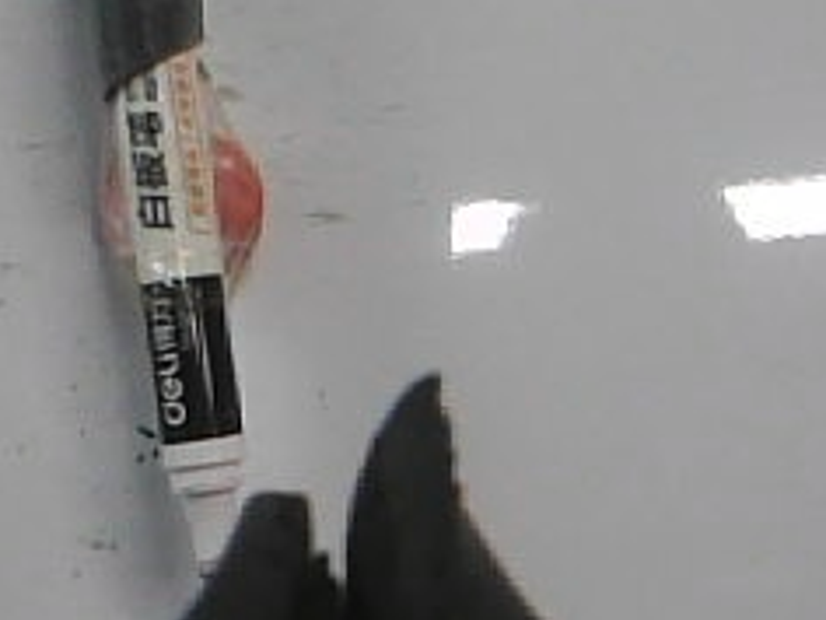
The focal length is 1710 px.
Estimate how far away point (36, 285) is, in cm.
32.7
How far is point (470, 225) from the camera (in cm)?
32.9
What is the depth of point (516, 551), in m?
0.324
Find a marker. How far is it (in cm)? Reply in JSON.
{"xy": [173, 155], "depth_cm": 30.3}
